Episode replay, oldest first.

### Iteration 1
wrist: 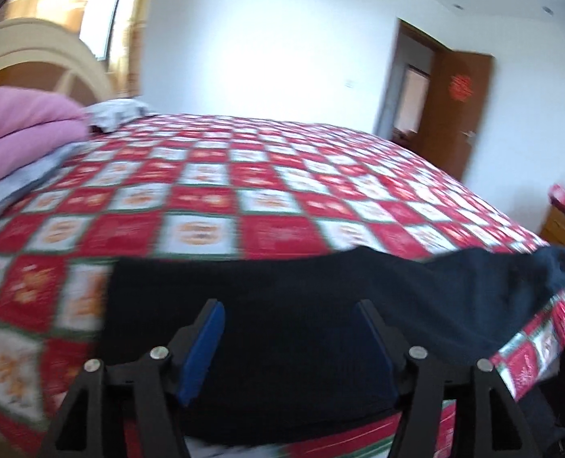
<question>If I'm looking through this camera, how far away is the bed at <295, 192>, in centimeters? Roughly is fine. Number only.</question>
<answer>42</answer>
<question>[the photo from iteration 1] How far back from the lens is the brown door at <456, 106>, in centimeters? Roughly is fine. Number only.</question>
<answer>209</answer>
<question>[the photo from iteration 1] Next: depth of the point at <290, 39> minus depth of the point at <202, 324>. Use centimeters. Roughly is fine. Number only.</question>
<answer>174</answer>

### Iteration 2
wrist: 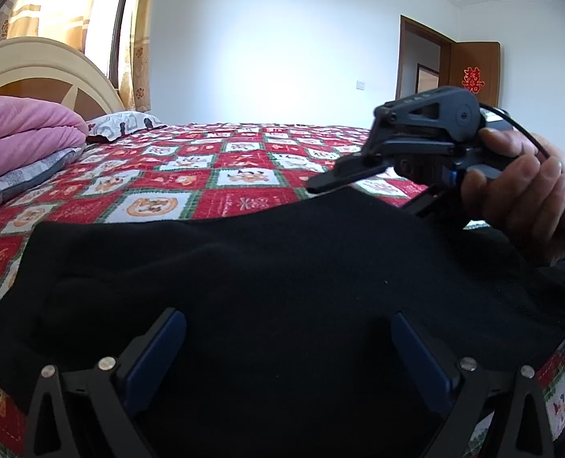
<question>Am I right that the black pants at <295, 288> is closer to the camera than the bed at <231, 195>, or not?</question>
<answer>Yes</answer>
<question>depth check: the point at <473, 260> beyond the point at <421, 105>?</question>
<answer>Yes</answer>
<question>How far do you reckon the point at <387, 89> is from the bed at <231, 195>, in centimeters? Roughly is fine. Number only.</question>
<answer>271</answer>
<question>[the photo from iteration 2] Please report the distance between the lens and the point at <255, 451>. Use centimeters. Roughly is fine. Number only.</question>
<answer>6</answer>
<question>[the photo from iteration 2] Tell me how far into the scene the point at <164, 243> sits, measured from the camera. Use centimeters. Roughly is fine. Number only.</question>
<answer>13</answer>

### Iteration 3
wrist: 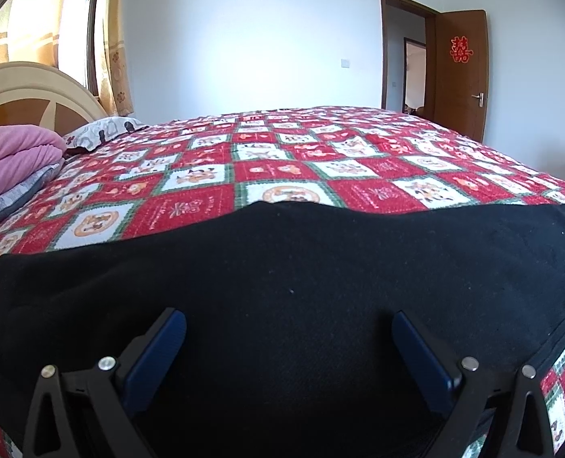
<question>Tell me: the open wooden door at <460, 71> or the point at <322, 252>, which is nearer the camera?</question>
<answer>point at <322, 252></answer>
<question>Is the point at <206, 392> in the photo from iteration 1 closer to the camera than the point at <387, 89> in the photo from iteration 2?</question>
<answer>Yes</answer>
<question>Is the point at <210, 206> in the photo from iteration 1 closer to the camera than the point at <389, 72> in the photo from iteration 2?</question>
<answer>Yes</answer>

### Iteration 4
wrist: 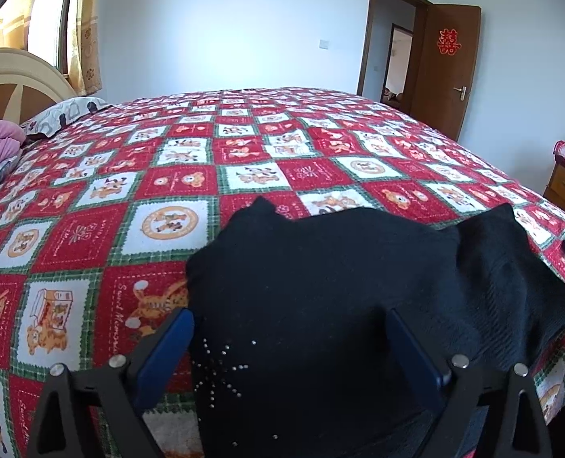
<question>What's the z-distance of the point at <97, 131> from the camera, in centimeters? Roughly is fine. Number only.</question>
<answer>52</answer>
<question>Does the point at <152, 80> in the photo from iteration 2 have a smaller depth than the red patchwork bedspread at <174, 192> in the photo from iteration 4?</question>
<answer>No</answer>
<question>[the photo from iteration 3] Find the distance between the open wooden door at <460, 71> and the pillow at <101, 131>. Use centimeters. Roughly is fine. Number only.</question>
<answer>313</answer>
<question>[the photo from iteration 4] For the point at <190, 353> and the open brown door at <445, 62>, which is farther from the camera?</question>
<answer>open brown door at <445, 62></answer>
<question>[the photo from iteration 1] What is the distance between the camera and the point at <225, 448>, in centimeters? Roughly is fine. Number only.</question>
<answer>10</answer>
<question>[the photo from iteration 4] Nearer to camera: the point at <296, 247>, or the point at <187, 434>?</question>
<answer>point at <187, 434></answer>
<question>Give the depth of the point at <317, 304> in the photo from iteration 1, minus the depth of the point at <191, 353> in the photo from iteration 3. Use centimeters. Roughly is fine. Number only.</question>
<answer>10</answer>
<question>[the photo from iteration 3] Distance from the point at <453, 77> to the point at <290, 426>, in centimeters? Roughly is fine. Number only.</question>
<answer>316</answer>
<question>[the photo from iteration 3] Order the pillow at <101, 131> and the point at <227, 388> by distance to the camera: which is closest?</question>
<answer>point at <227, 388></answer>
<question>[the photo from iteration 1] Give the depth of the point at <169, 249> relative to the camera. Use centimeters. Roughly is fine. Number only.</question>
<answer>23</answer>
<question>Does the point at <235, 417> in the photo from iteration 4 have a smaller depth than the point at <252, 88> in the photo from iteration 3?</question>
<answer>Yes</answer>
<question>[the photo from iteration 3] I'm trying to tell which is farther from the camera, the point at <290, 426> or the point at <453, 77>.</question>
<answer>point at <453, 77></answer>
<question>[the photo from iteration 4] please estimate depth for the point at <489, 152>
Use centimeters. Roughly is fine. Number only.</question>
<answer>164</answer>
